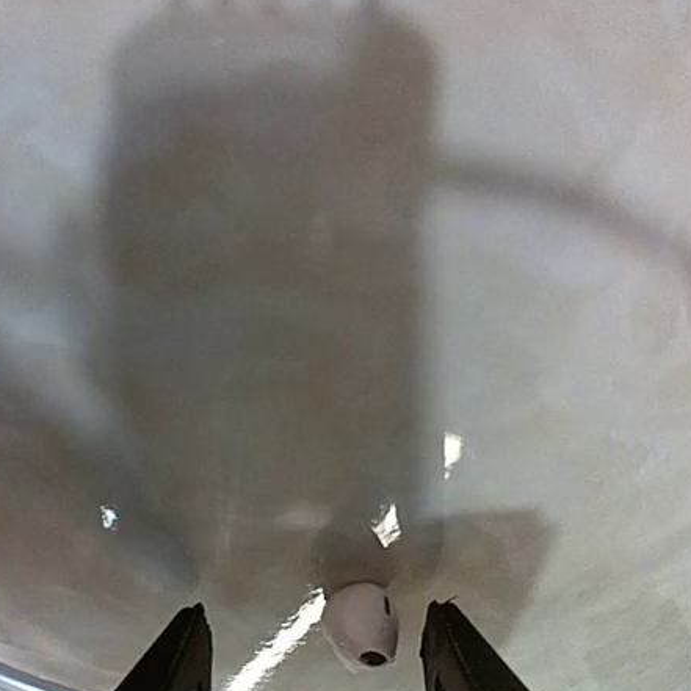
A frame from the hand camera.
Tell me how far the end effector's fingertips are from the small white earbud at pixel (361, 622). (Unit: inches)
0.4
